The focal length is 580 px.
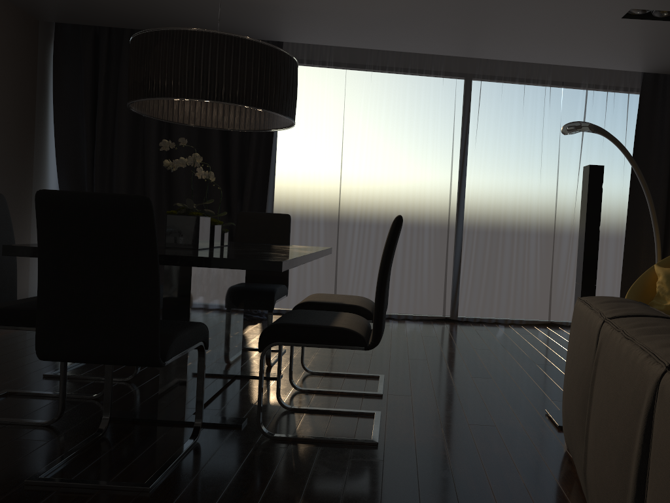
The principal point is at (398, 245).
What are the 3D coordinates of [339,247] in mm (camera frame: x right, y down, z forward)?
(-581, 14, 5665)

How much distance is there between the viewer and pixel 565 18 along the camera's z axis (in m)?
4.17

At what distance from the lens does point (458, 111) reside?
5732 mm

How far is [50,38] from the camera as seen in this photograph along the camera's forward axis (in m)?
5.12

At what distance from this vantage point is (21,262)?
15.9ft

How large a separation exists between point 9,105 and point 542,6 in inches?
164

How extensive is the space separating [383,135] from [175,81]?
3.27 m

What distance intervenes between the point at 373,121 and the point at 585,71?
2.21 m

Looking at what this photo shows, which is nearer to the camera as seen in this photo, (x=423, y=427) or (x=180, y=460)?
(x=180, y=460)

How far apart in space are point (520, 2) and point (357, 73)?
6.83ft

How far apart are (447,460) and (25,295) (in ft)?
14.2

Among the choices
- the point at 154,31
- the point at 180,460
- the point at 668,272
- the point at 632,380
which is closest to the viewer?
the point at 632,380

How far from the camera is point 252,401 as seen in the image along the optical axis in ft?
9.45

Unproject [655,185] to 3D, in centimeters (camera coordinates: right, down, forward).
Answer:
(249, -59, 558)

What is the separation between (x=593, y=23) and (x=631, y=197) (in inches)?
76.2

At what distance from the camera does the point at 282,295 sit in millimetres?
3788

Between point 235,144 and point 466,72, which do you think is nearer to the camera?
point 235,144

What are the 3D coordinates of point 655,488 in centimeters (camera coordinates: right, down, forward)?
(49, 46, 109)

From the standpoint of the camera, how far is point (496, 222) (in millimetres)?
5814

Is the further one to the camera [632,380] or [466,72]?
[466,72]

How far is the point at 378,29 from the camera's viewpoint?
4638 mm

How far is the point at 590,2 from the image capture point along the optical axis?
3.87m

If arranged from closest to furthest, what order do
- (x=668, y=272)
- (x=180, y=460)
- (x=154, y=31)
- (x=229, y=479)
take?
(x=229, y=479), (x=180, y=460), (x=154, y=31), (x=668, y=272)
